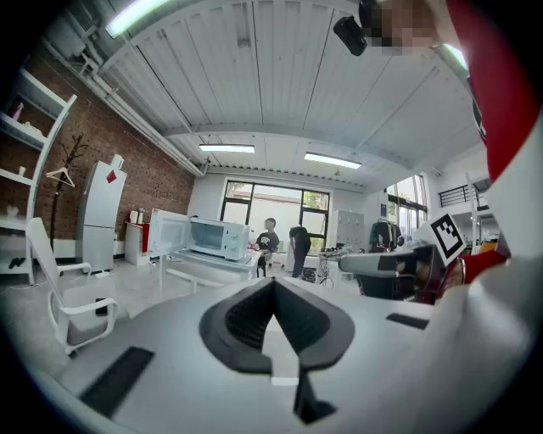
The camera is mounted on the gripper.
[request] Camera-to-surface at (x=159, y=231) range? Use m. A rough figure will do. Digits only.
[reply] 0.5
[request] For this photo, is the surface at (x=288, y=176) or the surface at (x=224, y=101) closer to the camera?
[reply] surface at (x=224, y=101)
[request] How far is the surface at (x=224, y=101) located from the surface at (x=159, y=231)? Use m. A rough figure will do. Digits only.
[reply] 2.0
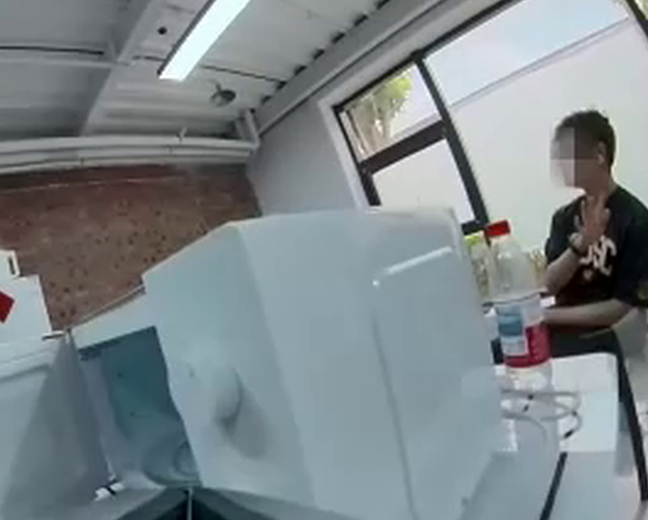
[request] Camera-to-surface at (x=84, y=494) range? Use m. A rough figure will do. Digits only.
[reply] 0.3
[request] For this photo, is the surface at (x=84, y=101) or the surface at (x=352, y=351) closer to the camera?
[reply] surface at (x=352, y=351)
[request] How far is the surface at (x=84, y=101) located from the surface at (x=8, y=447)? Use m. A rough figure will do. Digits only.
[reply] 2.6
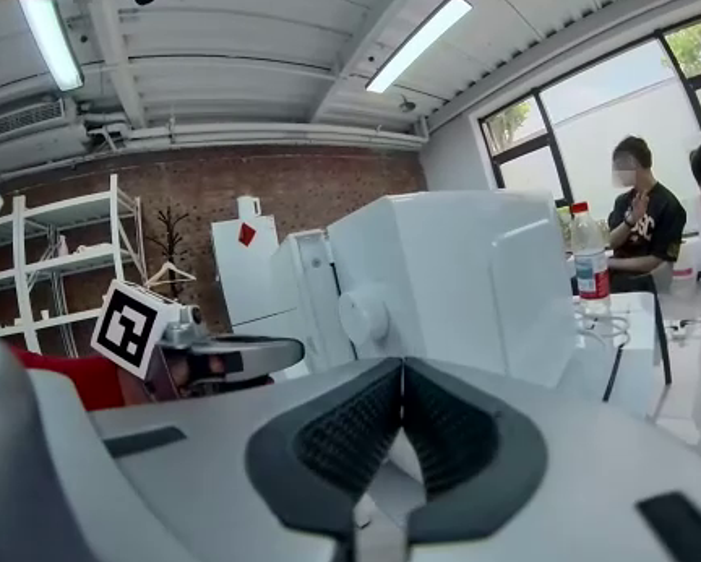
[request] Camera-to-surface at (x=312, y=164) range? Use m. A rough figure will do. Digits only.
[reply] 2.6
[request] For this photo, is the surface at (x=215, y=130) or the surface at (x=315, y=179) closer to the camera?
[reply] surface at (x=215, y=130)
[request] How far is the surface at (x=578, y=168) located from the surface at (x=315, y=179)? Use m. A rough figure will do. Digits only.
[reply] 2.9
